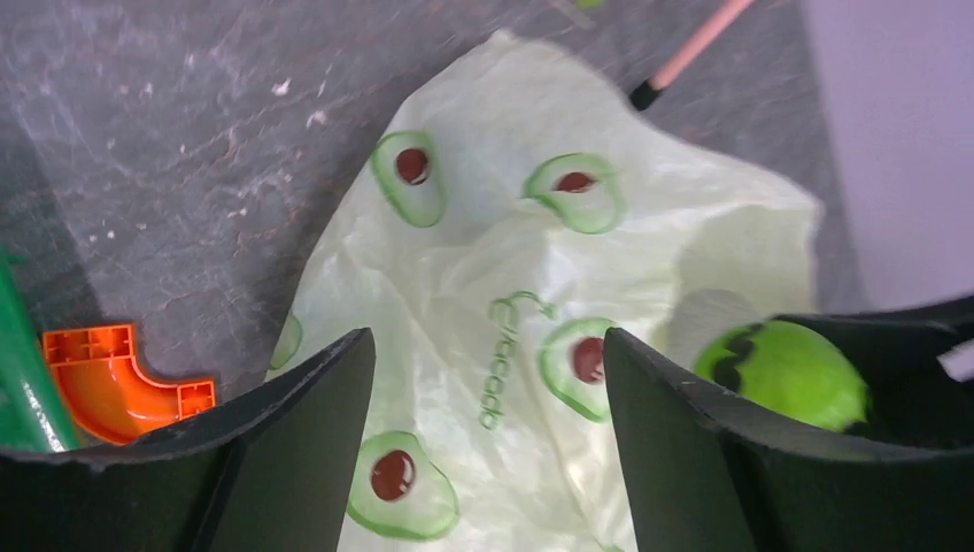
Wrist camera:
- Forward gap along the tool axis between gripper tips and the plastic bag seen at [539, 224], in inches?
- Around 3.6 inches to go.
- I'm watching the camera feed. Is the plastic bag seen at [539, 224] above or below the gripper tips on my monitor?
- In the image, the plastic bag seen at [539, 224] is above the gripper tips.
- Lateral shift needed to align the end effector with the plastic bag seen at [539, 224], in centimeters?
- Looks like 2.4 centimeters to the right.
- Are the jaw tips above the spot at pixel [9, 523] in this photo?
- Yes.
